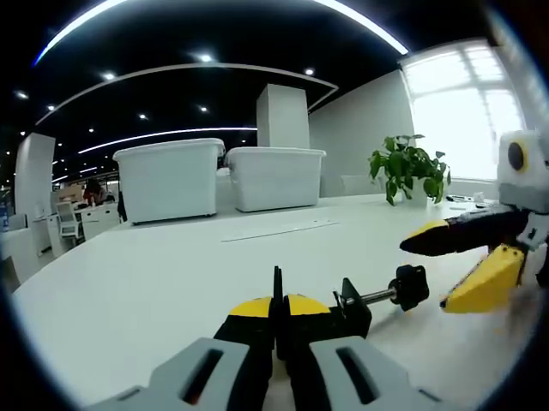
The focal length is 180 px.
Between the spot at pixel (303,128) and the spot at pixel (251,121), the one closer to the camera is the spot at pixel (303,128).
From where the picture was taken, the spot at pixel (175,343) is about 0.09m away.
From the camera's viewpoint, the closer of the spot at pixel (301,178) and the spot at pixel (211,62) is the spot at pixel (301,178).
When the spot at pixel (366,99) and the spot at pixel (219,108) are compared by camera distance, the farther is the spot at pixel (219,108).
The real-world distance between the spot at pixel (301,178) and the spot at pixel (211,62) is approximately 2.57m.
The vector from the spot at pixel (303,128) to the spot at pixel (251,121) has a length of 2.15m.
